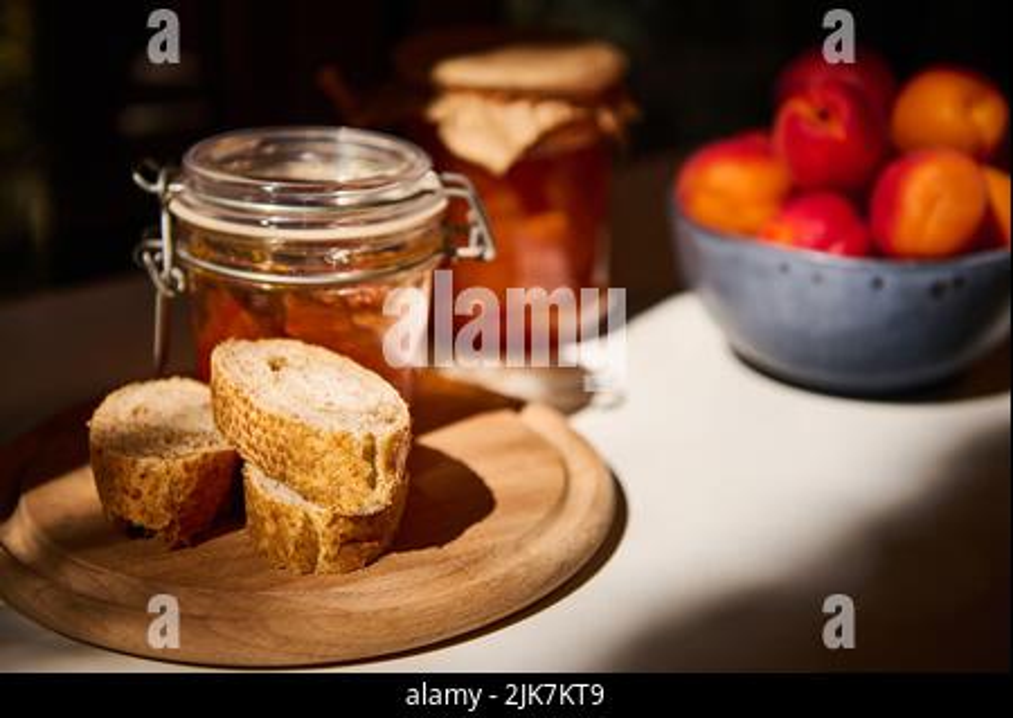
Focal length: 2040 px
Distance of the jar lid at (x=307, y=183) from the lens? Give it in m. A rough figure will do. 0.75
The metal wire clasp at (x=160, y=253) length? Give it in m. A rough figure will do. 0.08
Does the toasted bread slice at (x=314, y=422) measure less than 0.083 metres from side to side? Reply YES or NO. YES.
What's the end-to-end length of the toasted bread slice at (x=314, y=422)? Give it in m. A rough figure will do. 0.08
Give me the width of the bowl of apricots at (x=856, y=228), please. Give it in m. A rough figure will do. 0.16
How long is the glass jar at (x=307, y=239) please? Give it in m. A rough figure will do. 0.13
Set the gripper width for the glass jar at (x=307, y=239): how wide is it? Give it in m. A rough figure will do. 0.08
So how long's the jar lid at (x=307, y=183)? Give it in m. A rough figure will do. 0.10
